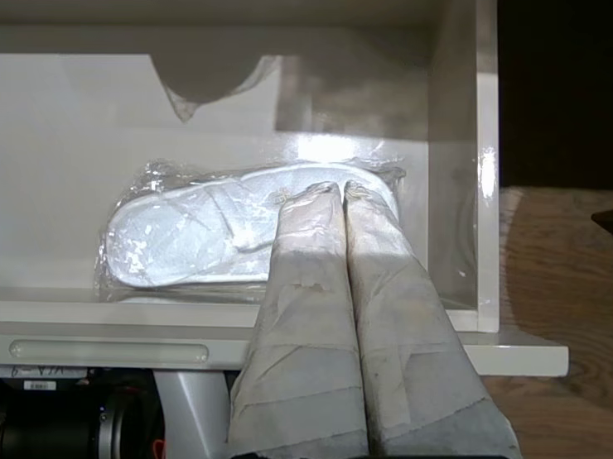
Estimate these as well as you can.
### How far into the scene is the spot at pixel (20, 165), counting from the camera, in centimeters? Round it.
49

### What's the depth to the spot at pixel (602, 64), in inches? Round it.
34

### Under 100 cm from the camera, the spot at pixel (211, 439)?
yes

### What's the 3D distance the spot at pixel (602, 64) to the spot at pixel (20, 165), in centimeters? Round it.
87

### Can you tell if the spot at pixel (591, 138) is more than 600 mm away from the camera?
yes

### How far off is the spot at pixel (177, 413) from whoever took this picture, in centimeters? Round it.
60

